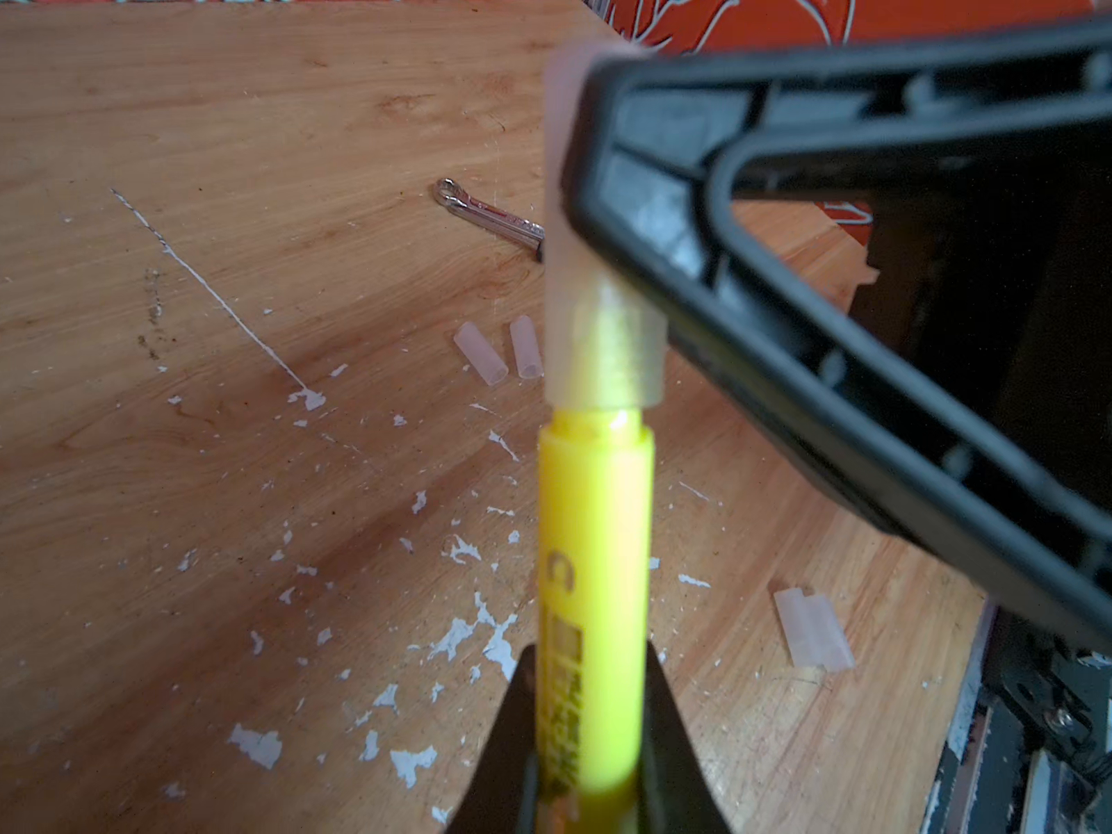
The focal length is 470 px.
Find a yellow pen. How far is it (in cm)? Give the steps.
Position in the image: (587, 707)
Edge pixels: (539, 438), (653, 440)
Size in the image = √((653 - 539)² + (440 - 438)²) = 114 px
Real size ≈ 1.4 cm
Depth = focal length × real size / size in the image = 470 × 1.4 / 114 = 5.8 cm
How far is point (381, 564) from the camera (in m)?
0.21
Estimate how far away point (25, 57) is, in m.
0.30
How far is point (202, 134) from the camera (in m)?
0.31
